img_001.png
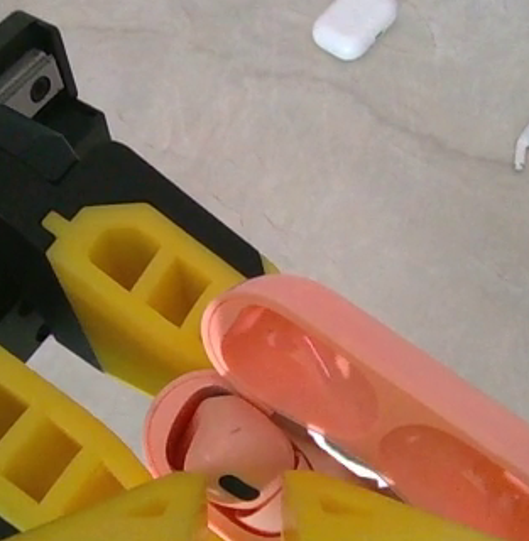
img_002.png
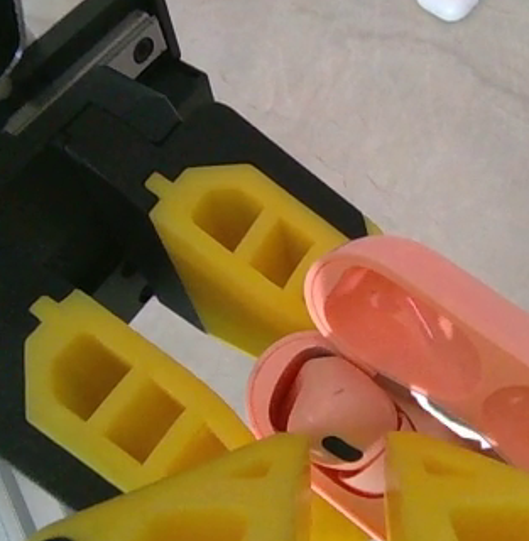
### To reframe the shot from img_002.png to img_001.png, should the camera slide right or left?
Right

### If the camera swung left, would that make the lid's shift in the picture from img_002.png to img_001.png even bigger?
No

